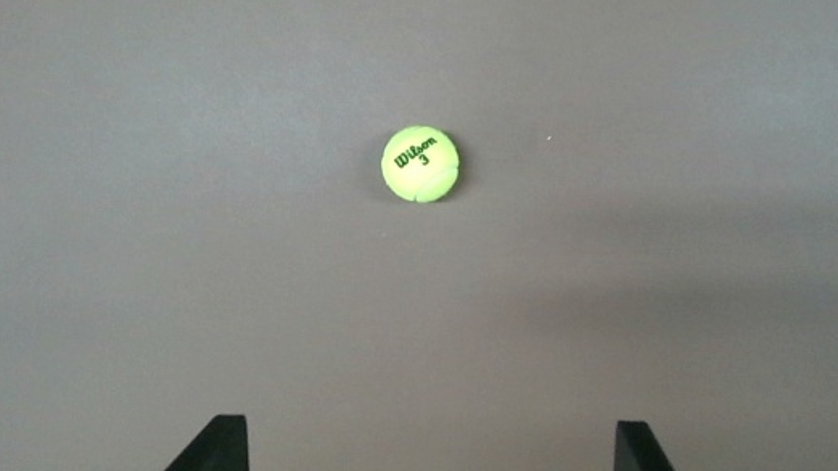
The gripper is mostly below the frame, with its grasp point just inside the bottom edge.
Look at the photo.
Prompt: remaining end effector advance to the tennis ball @ x=422, y=158, in cm?
Response: Approximately 38.0 cm

Prompt: From the jaws, how far left or right is the tennis ball @ x=422, y=158, in cm?
Response: 3.3 cm left

